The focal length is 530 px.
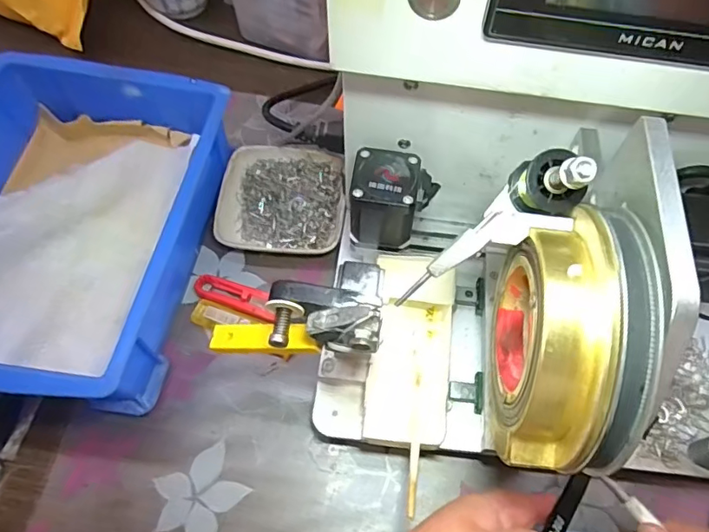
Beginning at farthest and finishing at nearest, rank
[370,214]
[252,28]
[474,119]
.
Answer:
1. [252,28]
2. [370,214]
3. [474,119]

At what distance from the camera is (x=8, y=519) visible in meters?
0.352

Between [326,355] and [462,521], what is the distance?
5.49 inches

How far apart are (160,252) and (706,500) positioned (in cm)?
40.1

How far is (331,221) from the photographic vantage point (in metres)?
0.421

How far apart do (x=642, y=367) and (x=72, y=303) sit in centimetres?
37.1

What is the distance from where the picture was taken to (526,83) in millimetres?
244

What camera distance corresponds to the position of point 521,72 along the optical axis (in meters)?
0.241

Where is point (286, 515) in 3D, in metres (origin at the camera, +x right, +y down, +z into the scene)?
(-0.042, 0.159, 0.342)

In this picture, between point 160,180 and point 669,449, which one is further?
point 160,180

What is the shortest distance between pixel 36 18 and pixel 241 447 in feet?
1.434

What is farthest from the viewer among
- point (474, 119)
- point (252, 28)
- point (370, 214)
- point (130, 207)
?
point (252, 28)

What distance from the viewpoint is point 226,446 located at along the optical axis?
367mm

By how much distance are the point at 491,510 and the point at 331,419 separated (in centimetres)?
11.9

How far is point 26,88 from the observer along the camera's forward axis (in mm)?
430

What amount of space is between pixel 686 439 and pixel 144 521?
1.171 ft

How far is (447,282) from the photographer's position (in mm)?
360

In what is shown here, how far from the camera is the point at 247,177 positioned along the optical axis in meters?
0.453

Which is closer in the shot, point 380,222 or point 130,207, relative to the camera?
point 380,222

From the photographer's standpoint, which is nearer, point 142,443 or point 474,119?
point 474,119

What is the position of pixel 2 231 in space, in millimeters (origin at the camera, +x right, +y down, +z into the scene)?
(-250, -25, 405)

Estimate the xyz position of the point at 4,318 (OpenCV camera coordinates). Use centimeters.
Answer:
(-24.0, 3.6, 39.1)

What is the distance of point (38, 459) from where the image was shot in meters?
0.364
